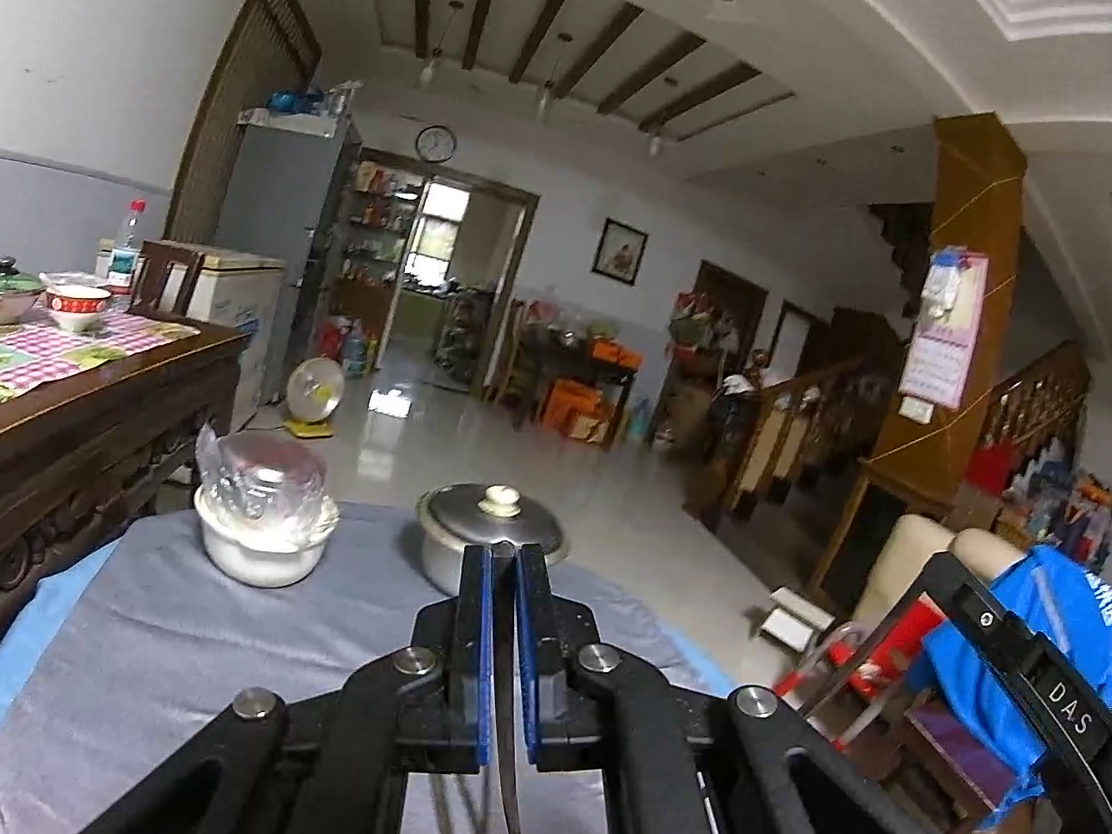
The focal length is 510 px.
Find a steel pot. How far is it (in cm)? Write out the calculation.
Pixel: (460, 516)
Opposite edges: (422, 549), (547, 510)
Apparent size = √((547 − 422)² + (549 − 510)²) = 131 px
Actual size ≈ 18.7 cm
Distance from the camera = focal length × actual size ÷ apparent size = 510 × 18.7 ÷ 131 = 72.8 cm
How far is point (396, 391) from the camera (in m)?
4.175
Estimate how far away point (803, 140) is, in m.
2.705
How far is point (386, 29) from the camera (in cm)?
291.7
